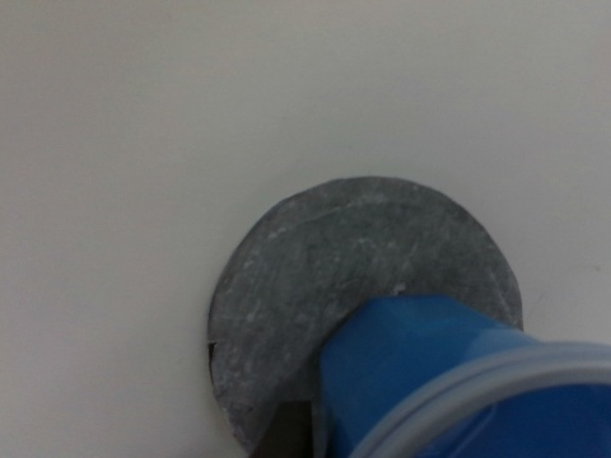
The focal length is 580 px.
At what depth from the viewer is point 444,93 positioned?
0.521ft

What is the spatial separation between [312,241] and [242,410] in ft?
0.17

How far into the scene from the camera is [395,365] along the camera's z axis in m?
0.14

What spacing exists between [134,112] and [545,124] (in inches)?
4.46

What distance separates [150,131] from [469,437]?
0.12 meters

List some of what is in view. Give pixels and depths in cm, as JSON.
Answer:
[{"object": "mat", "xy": [302, 280], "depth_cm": 15.8}, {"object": "cup", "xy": [443, 369], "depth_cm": 14.0}]

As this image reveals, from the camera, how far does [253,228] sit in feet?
0.52

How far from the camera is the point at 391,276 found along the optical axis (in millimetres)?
159

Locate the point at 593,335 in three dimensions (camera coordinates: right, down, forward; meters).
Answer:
(0.088, 0.032, 0.171)

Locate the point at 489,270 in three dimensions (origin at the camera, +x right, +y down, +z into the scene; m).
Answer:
(0.052, 0.012, 0.161)

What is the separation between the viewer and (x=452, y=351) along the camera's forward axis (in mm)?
145

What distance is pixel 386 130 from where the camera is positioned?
157 mm

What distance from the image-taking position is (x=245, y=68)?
0.15 m

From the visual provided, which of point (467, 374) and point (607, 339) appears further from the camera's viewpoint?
point (607, 339)

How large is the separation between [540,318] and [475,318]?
0.082ft

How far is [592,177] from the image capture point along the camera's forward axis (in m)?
0.17

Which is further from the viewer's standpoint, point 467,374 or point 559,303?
point 559,303
